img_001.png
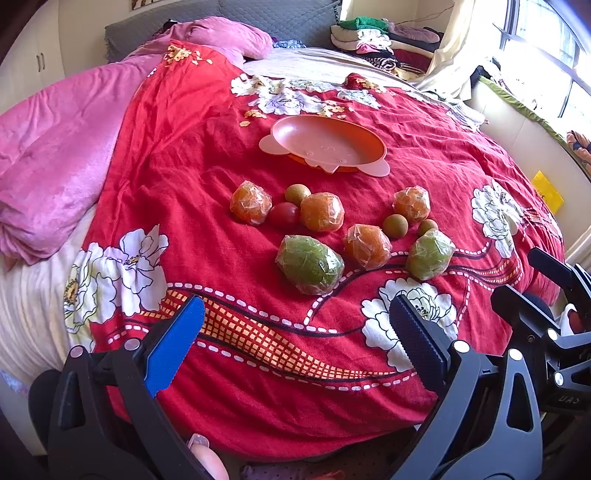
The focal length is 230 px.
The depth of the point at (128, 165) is 254 mm.
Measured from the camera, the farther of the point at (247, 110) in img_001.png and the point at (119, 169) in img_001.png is the point at (247, 110) in img_001.png.
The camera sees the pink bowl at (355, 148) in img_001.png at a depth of 307 mm.
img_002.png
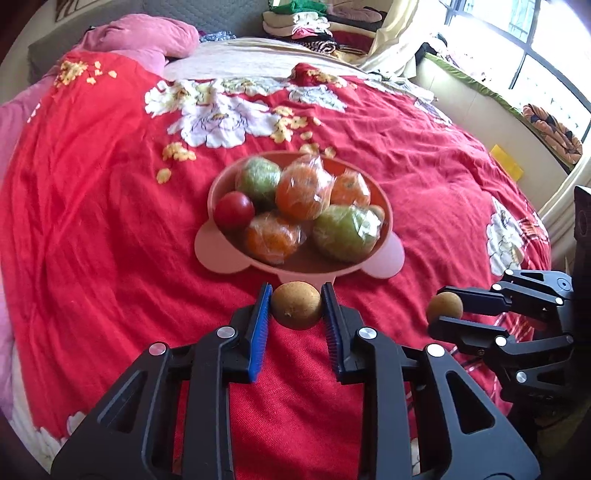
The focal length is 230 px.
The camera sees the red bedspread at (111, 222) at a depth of 154 mm.
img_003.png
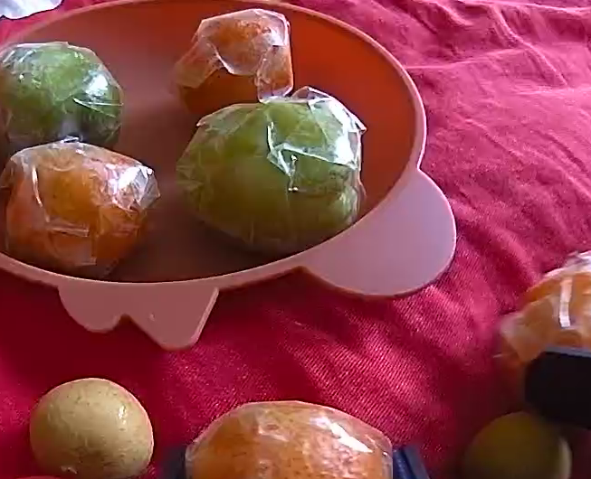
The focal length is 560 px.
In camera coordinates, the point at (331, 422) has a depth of 98 mm.
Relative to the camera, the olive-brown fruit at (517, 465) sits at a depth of 109 mm.
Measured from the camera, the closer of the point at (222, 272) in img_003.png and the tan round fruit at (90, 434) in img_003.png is the tan round fruit at (90, 434) in img_003.png.
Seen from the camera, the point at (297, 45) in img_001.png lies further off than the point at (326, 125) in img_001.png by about 1033 mm.
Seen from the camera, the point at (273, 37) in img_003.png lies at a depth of 167 mm.
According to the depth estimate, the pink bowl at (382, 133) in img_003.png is 172 mm from the camera.
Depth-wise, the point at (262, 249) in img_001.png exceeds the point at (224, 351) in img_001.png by 49 mm.
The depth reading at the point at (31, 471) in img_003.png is 105 mm.
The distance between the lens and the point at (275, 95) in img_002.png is 328 mm.
